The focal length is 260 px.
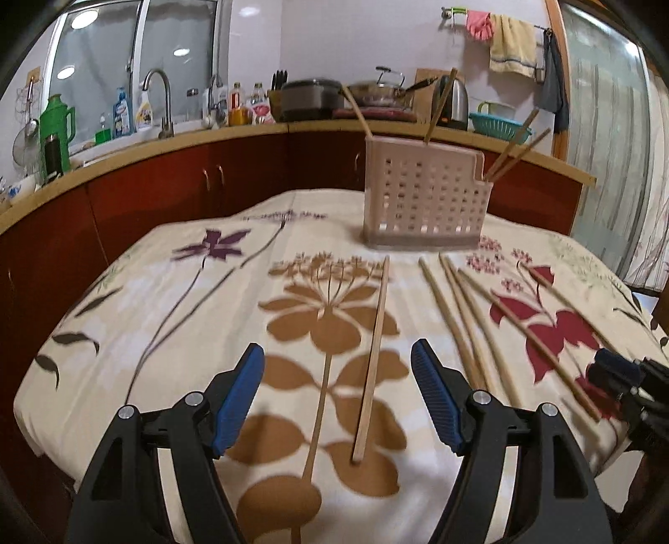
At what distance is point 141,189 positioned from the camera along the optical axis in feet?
1.671

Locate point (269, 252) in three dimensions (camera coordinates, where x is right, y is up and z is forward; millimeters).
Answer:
(-88, 38, 331)

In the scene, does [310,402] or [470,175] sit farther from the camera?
[470,175]

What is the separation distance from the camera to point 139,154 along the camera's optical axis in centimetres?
45.5

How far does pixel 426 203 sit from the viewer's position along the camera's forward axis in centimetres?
30.5

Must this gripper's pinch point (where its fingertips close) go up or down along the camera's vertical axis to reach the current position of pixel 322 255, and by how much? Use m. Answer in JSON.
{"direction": "up", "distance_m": 0.068}

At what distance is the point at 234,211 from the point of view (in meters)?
0.826

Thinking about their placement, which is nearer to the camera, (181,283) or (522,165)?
(181,283)

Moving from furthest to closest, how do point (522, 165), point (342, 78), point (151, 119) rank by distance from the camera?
1. point (342, 78)
2. point (151, 119)
3. point (522, 165)

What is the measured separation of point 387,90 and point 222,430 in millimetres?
1132

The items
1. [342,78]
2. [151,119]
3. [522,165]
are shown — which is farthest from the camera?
[342,78]

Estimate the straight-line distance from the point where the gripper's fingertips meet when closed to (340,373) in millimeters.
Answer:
59

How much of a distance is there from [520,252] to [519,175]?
411 millimetres

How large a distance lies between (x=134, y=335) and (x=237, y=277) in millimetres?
138

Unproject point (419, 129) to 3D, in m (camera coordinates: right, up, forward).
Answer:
(0.257, 0.467, 0.663)

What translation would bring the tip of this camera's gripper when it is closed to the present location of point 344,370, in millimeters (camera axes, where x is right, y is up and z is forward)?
(6, -31, 51)

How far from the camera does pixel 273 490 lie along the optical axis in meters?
0.105

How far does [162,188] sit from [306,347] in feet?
2.193

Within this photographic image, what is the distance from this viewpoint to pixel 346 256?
32.5 centimetres

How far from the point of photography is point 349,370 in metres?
0.181

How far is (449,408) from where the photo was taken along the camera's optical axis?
0.071 metres

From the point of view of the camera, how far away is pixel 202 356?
184 millimetres

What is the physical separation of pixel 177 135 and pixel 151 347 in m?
1.249

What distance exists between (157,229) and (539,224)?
1027mm

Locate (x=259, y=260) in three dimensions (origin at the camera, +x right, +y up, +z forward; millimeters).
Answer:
(-98, 27, 314)

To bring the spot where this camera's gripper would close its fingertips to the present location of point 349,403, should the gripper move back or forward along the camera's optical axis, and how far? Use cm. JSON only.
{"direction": "forward", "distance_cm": 2.8}

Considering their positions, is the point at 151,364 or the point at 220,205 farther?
the point at 220,205
